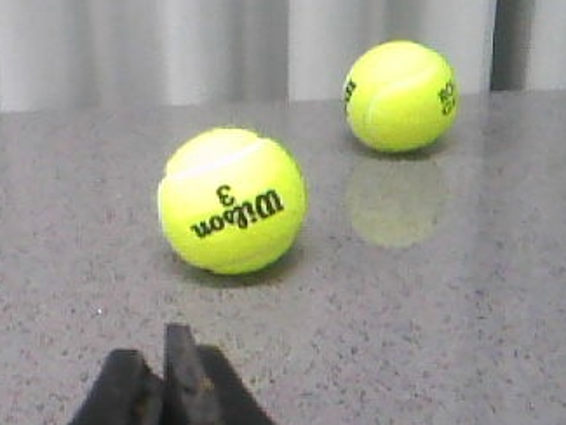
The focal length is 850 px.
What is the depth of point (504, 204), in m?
0.46
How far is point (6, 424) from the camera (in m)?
0.33
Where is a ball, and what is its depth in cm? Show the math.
Location: (234, 187)
Edge pixels: (162, 178), (300, 224)
Size in the image = √((300 − 162)² + (224 − 178)²) = 145 px
True size ≈ 6.8 cm
Depth = focal length × true size / size in the image = 850 × 6.8 / 145 = 39.9 cm
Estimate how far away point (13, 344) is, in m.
0.38
